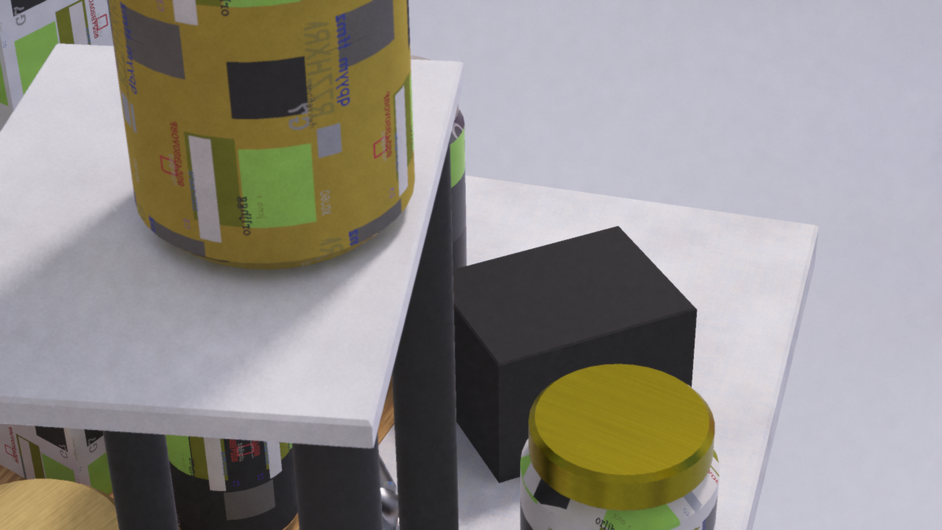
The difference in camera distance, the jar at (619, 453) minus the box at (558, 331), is -7 inches.
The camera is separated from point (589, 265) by 31 inches.
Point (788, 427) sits 87 inches from the camera.
